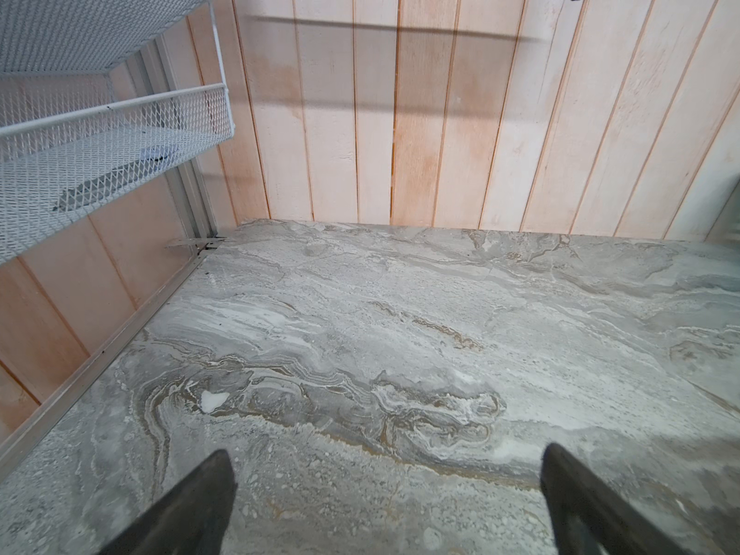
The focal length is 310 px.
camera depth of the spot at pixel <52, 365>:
30 cm
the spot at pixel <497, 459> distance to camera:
20 cm
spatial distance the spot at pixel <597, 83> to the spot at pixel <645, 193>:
17 cm
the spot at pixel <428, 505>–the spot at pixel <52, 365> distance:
36 cm
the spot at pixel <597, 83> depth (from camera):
37 cm
